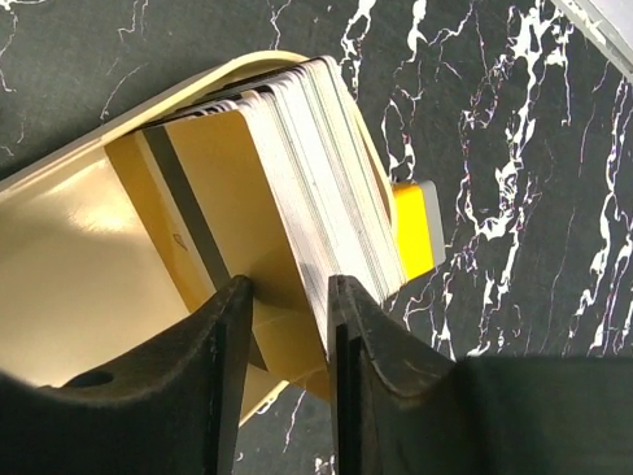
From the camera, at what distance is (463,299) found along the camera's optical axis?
300 millimetres

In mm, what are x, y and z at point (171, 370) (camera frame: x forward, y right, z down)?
(78, -22, 20)

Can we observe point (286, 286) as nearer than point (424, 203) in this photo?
Yes

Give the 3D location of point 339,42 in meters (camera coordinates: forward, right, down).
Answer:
(0.227, 0.010, -0.088)

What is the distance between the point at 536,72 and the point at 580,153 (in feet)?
0.258

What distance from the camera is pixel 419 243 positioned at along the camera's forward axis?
241mm

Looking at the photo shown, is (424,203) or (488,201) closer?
(424,203)

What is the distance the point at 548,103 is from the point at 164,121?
27.2 cm

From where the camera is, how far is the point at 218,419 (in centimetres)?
8.3

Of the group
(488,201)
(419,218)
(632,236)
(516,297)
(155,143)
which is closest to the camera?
(155,143)

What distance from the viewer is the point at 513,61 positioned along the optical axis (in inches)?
11.93

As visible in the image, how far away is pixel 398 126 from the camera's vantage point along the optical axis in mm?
254

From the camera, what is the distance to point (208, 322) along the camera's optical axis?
0.332 feet

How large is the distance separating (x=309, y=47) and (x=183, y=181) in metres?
0.100

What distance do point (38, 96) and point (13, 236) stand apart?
0.045 metres

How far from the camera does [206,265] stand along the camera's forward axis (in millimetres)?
166

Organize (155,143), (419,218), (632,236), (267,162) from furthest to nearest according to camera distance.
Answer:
(632,236) → (419,218) → (155,143) → (267,162)

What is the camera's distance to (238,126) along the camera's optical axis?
0.410ft

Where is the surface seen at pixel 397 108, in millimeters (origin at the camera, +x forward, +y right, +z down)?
(252, 40, -64)

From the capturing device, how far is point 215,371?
8.4cm

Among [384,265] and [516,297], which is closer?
[384,265]

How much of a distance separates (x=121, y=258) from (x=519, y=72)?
0.256 m

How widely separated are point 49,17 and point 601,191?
1.235ft
